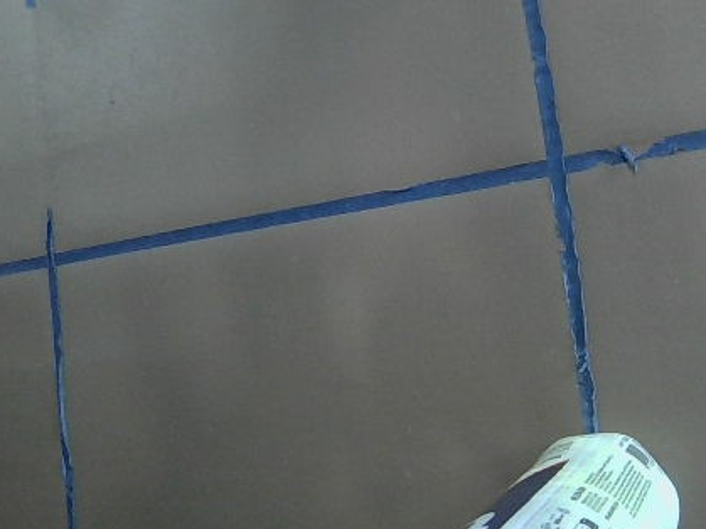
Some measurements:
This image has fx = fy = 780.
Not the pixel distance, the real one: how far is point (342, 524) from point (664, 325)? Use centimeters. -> About 23.5 centimeters
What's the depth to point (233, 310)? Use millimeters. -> About 541 millimeters
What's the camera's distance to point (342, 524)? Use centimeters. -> About 50.1 centimeters
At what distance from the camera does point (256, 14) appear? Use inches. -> About 20.9 inches
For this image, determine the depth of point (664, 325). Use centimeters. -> About 41.1 centimeters
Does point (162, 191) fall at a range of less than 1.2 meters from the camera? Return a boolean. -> True
